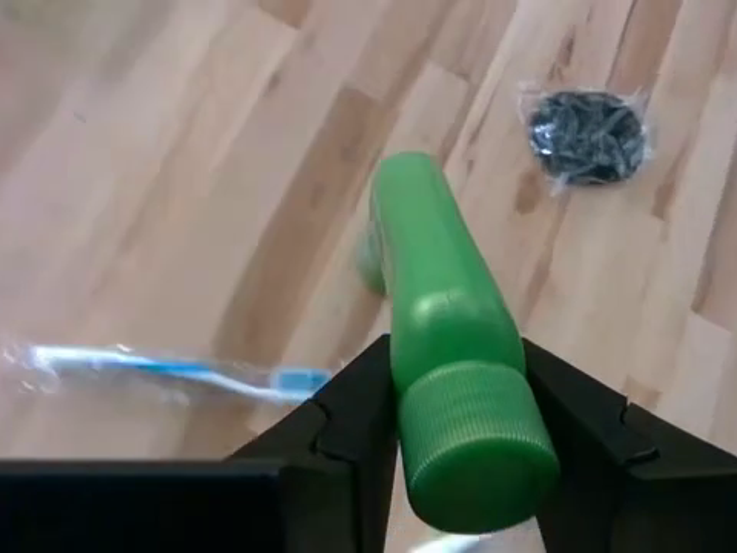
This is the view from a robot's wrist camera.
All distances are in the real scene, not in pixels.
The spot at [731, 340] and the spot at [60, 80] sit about 50.0 centimeters from each other.
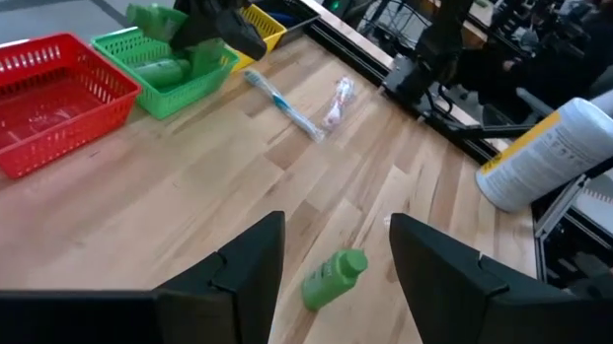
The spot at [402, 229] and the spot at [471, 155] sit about 70.5 centimeters from each other.
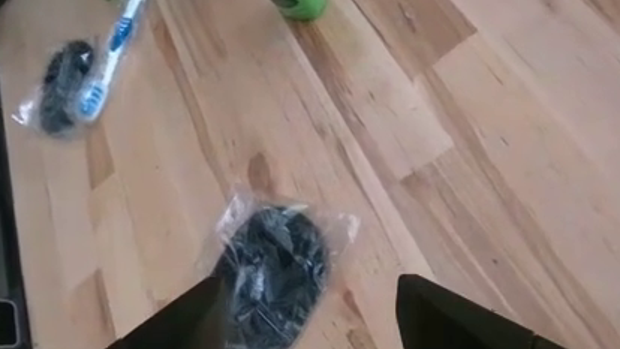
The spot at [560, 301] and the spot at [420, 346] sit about 15.5 centimeters from each other.
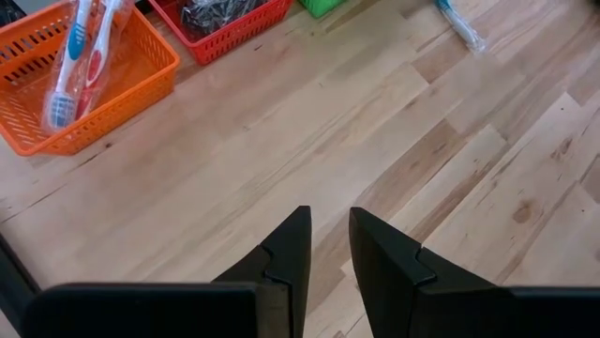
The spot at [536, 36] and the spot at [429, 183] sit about 31.4 centimeters from each other.
